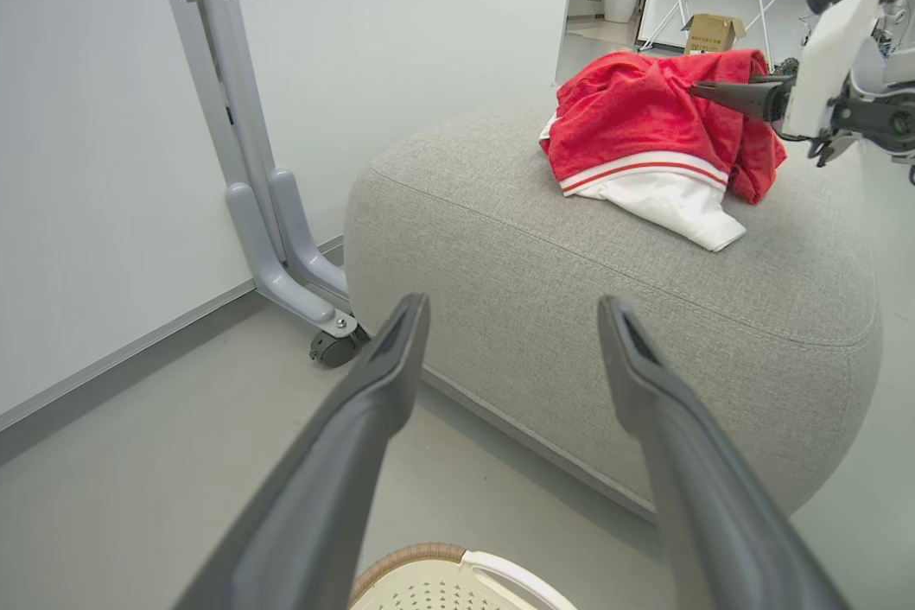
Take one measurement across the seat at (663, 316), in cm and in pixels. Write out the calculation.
Actual size ≈ 52.9 cm
Opposite edges: (345, 250), (880, 362)
Size in the image = sqrt((880 - 345)^2 + (362 - 250)^2) = 547 px
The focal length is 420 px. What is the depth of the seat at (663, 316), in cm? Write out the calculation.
Distance = focal length * actual size / size in the image = 420 * 52.9 / 547 = 40.6 cm
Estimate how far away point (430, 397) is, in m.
0.623
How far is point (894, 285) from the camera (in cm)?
99.7
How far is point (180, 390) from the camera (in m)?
0.591
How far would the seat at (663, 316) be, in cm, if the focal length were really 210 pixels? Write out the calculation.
Distance = focal length * actual size / size in the image = 210 * 52.9 / 547 = 20.3 cm
